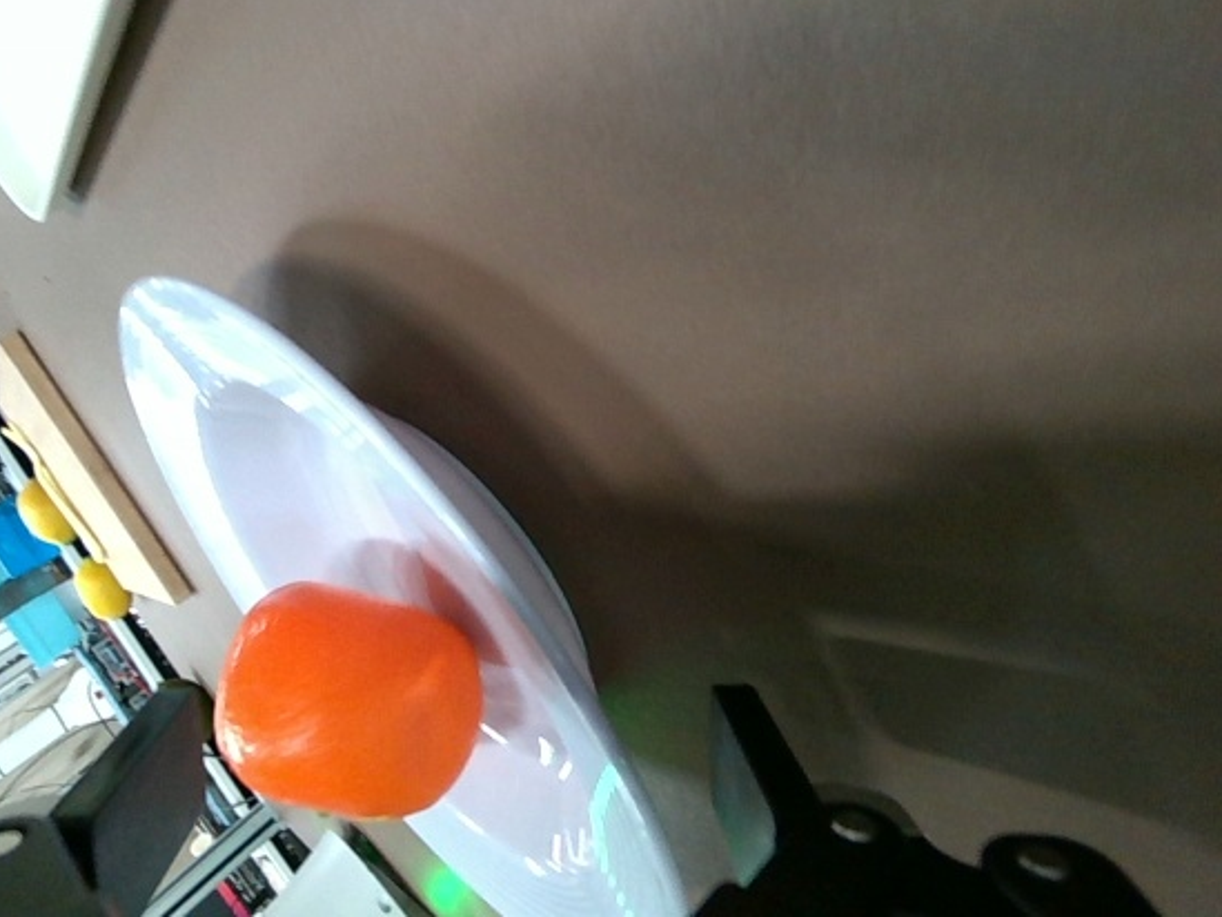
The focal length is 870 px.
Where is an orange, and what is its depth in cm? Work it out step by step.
Position in the image: (348, 688)
Endpoints: (222, 673), (475, 736)
Size in pixels = √((475 − 222)² + (736 − 673)²) = 261 px
Real size ≈ 6.3 cm
Depth = focal length × real size ÷ size in pixels = 870 × 6.3 ÷ 261 = 21.0 cm
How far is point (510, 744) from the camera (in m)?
0.233
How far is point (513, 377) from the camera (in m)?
0.175
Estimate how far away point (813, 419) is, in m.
0.123
